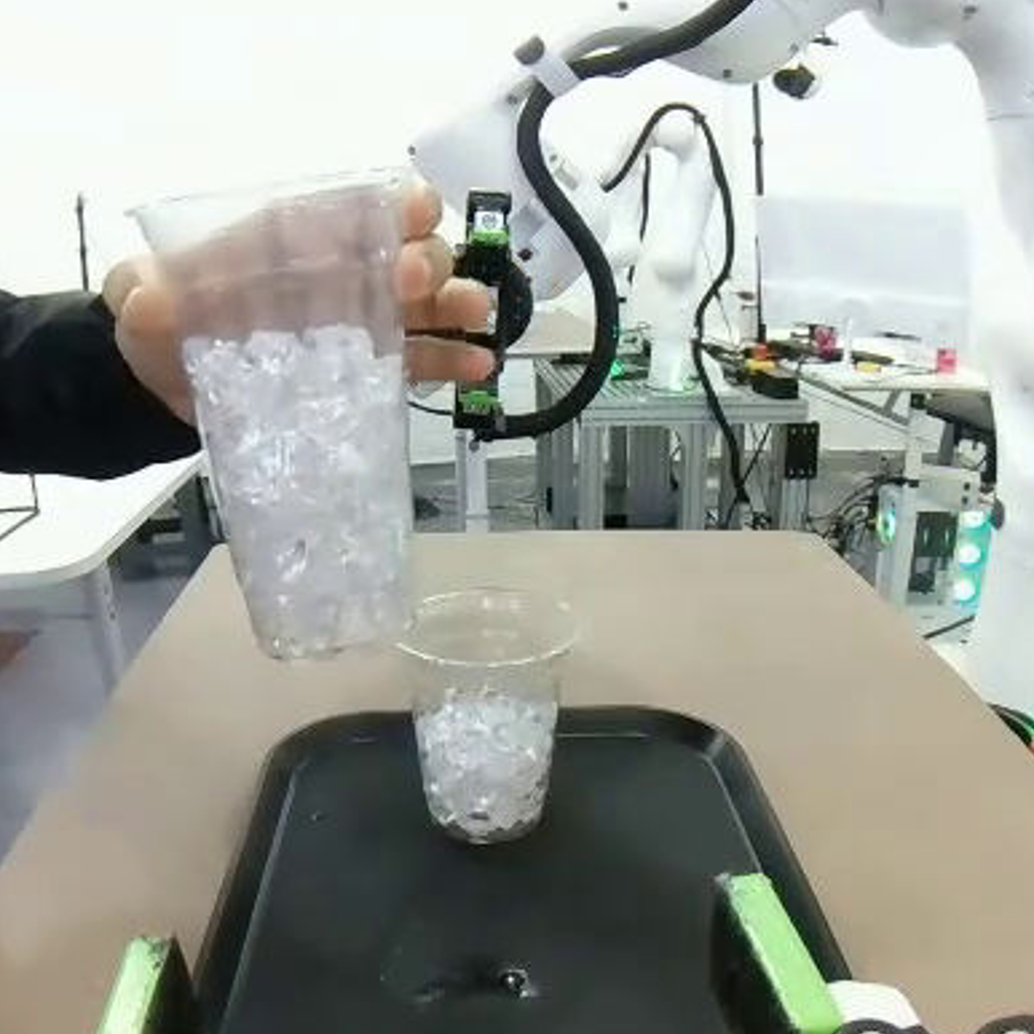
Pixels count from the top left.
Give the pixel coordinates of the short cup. (483, 721)
